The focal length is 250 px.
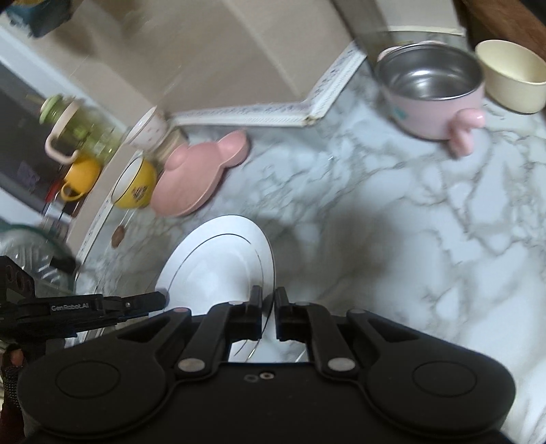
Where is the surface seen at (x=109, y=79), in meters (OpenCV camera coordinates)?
(-0.395, -0.372, 0.443)

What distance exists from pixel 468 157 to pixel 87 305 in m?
0.388

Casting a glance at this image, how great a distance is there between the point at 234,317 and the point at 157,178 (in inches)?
22.55

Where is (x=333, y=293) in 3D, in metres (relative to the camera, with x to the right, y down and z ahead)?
(0.061, 0.060, 0.227)

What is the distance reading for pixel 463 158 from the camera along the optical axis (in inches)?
7.80

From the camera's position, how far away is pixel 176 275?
0.706 ft

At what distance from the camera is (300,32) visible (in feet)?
0.700

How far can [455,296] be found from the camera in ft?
0.532

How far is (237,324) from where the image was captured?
3.54 inches

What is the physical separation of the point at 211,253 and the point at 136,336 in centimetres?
13.6

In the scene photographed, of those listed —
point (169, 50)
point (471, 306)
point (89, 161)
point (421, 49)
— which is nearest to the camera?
point (471, 306)

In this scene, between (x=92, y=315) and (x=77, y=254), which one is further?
(x=77, y=254)

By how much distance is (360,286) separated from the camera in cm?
21.5

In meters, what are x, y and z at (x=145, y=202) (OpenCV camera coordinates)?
(-0.285, -0.065, 0.524)

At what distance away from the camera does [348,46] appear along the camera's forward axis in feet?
0.866

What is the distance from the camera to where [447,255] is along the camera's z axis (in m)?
0.179

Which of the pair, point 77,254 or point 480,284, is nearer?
point 480,284

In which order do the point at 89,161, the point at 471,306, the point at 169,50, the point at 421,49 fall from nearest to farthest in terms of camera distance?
the point at 471,306, the point at 421,49, the point at 169,50, the point at 89,161

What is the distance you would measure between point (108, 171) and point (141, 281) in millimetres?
325

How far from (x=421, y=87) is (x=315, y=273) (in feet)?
0.852

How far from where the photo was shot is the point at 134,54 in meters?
0.315

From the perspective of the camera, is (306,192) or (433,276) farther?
(306,192)

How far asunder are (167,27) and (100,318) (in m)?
0.328
